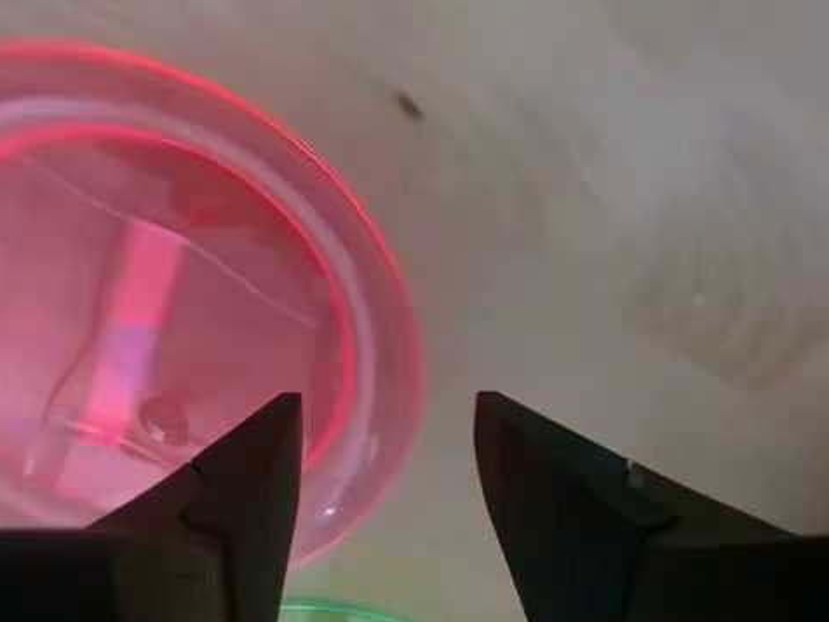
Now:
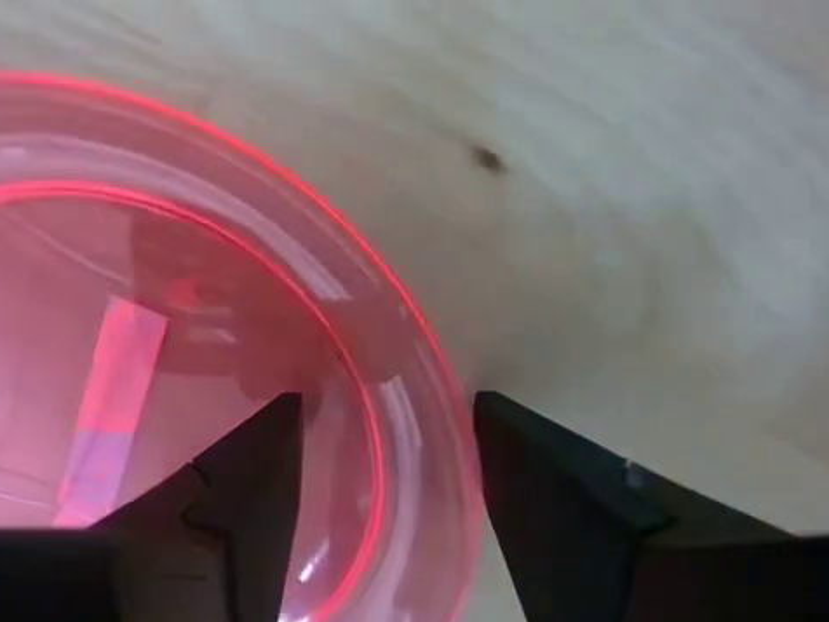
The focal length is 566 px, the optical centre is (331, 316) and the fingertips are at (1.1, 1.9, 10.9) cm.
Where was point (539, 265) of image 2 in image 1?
[452, 191]
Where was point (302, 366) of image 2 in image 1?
[290, 279]
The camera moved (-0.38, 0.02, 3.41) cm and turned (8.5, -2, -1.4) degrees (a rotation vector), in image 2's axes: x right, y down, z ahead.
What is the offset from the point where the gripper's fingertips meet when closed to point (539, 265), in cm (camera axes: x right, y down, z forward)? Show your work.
Match in image 1: (452, 191)
Lens distortion: small
Corrected for the turn = (452, 191) rotated by (-8.5, 2, 1.4) degrees = (472, 279)
Parallax in x = 472 − 539 = -67 px
Pixels from centre = 472 − 331 = 141 px
Depth = (focal length × move right − pixels from centre × move ahead) ÷ parallax = (566 × (-0.38) − 141 × 3.41) ÷ (-67) = (-215.08 − 480.81) ÷ (-67) = -695.89 ÷ (-67) = 10.4 cm
Right of the camera = (x − centre x) × depth ÷ focal length = (539 − 331) × 10.4 ÷ 566 = 3.8 cm
Down from the camera = (y − centre y) × depth ÷ focal length = (265 − 316) × 10.4 ÷ 566 = -0.9 cm
Offset = (right, down, depth) − fingertips = (3.8, -0.9, 10.4) − (1.1, 1.9, 10.9) = (2.7, -2.8, -0.5) cm
If I closed now, would that point be between the fingertips? no
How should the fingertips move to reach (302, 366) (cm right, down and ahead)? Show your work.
Match in image 1: (290, 279)
Lens distortion: too large to triangulate
Depth ≈ 11.5 cm
Right of the camera = (x − centre x) × depth ÷ focal length = (302 − 331) × 11.5 ÷ 566 = -0.6 cm
Down from the camera = (y − centre y) × depth ÷ focal length = (366 − 316) × 11.5 ÷ 566 = 1.0 cm
Offset = (right, down, depth) − fingertips = (-0.6, 1.0, 11.5) − (1.1, 1.9, 10.9) = (-1.7, -0.9, 0.6) cm
If I closed now, would that point be between the fingertips? maybe
